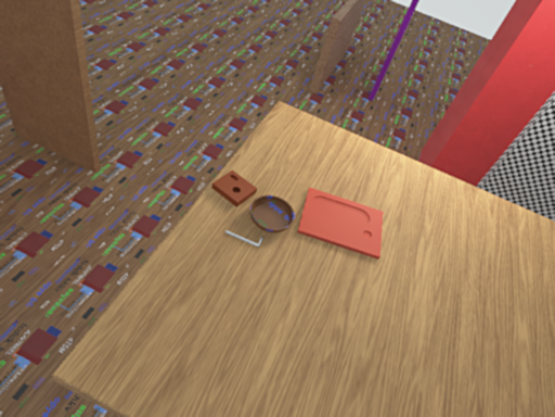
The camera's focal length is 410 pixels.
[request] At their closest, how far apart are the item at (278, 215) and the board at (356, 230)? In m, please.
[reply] 0.016
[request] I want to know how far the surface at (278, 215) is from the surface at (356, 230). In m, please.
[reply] 0.163
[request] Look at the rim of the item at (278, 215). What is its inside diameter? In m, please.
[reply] 0.084
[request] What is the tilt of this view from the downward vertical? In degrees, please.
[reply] 44
